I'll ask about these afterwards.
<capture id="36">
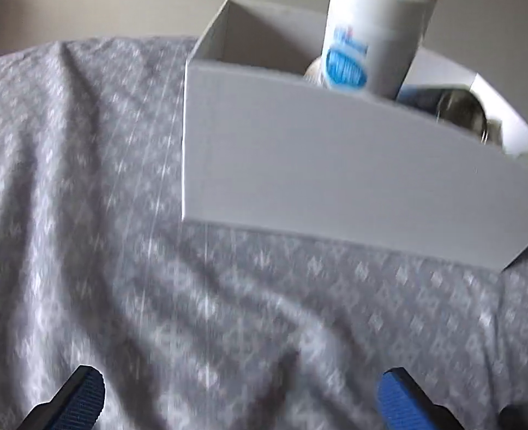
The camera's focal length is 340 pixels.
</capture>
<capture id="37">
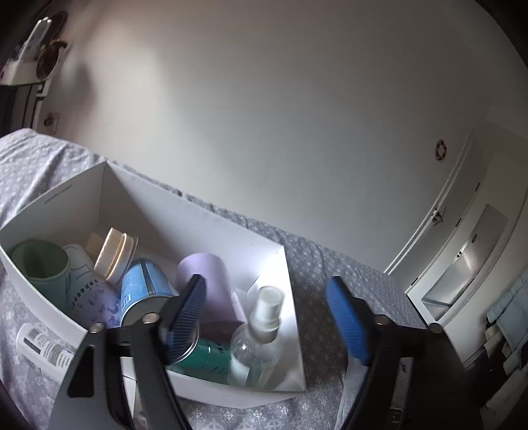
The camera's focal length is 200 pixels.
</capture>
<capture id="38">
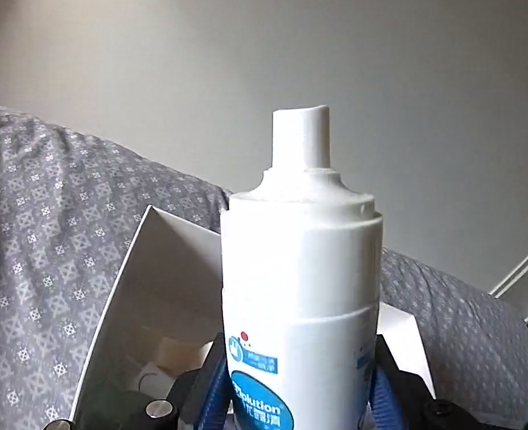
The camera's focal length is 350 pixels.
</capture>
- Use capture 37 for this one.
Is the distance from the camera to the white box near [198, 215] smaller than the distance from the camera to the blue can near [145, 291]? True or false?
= false
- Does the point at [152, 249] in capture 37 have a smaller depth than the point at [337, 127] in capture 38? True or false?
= true
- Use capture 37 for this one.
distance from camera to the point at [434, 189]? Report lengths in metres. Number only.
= 1.336
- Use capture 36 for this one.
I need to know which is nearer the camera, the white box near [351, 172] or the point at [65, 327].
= point at [65, 327]
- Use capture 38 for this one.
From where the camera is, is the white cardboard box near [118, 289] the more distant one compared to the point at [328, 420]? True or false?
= true
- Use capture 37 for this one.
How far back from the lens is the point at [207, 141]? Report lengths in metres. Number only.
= 0.957
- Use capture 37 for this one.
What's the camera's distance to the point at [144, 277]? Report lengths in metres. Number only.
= 0.131
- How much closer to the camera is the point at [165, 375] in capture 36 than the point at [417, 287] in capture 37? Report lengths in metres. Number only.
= 1.808
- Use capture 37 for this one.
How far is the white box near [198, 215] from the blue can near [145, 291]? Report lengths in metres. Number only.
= 0.157
